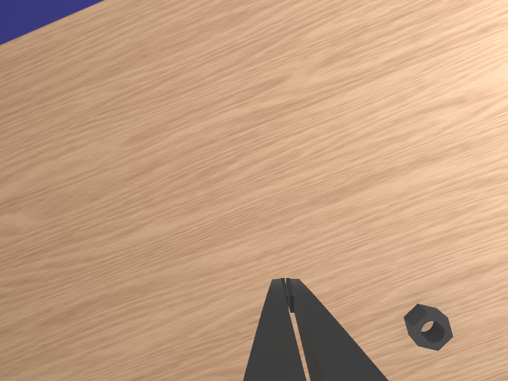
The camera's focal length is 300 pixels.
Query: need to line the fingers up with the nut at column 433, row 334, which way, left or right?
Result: right
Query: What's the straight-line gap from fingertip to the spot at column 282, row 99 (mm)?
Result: 237 millimetres
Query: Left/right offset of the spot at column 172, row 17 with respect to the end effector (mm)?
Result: left 101 millimetres
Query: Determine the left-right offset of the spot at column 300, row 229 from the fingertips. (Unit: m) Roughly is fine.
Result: right 0.04 metres
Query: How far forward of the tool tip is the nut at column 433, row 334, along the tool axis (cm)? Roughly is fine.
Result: 19 centimetres
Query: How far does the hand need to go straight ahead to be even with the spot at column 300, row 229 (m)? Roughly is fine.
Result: 0.20 metres
